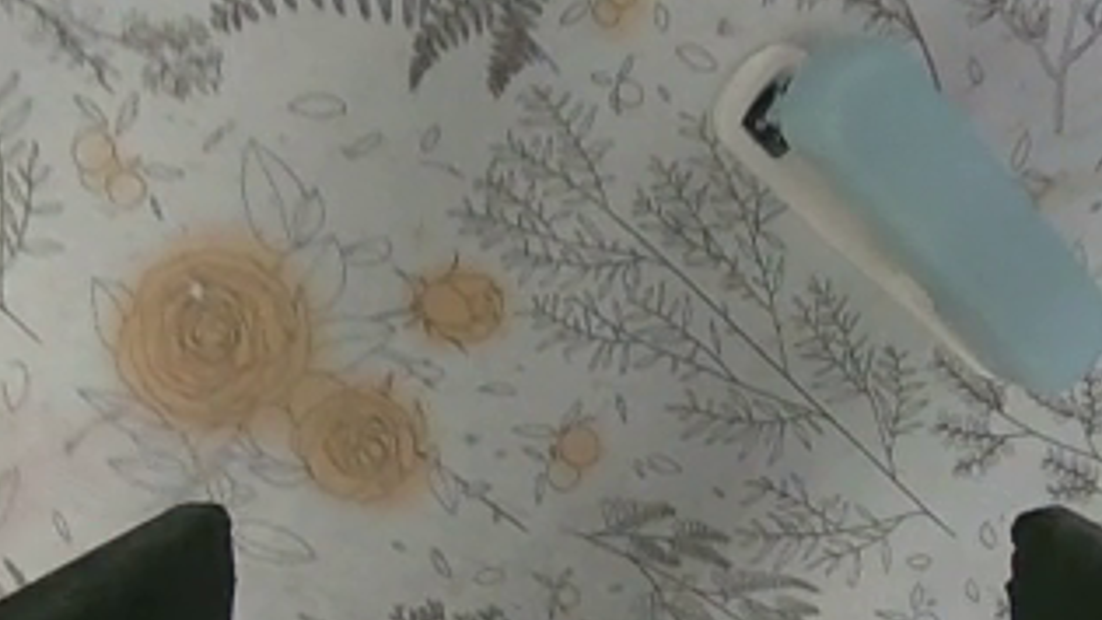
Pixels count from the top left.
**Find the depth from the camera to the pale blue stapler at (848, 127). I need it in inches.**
Depth: 11.5 in.

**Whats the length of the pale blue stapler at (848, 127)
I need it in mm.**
109 mm end to end.

